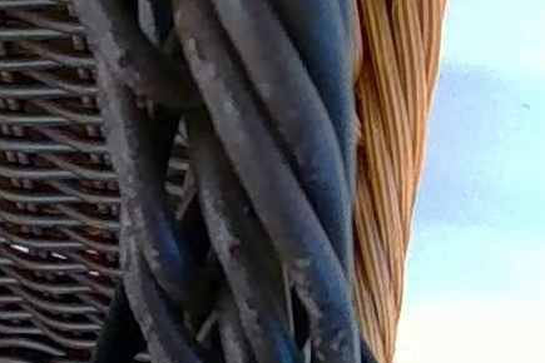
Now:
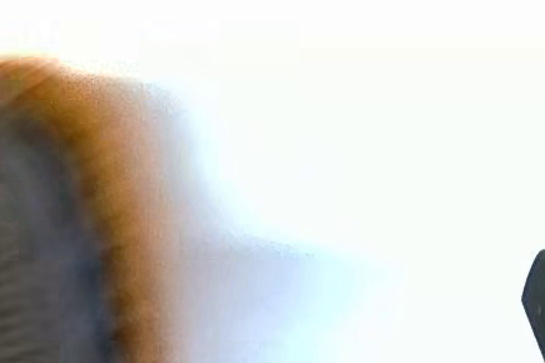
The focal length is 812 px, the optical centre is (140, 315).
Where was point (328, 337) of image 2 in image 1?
out of view
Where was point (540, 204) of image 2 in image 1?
out of view
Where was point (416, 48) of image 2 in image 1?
out of view
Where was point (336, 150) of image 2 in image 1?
out of view
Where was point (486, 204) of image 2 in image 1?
out of view
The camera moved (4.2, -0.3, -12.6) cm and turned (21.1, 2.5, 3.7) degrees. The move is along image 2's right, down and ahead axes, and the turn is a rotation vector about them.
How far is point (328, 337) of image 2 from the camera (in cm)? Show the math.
Same point in image 1: out of view, so can't triangulate
Depth ≈ 36.0 cm
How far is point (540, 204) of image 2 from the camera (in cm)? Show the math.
Same point in image 1: out of view, so can't triangulate
Depth ≈ 31.6 cm
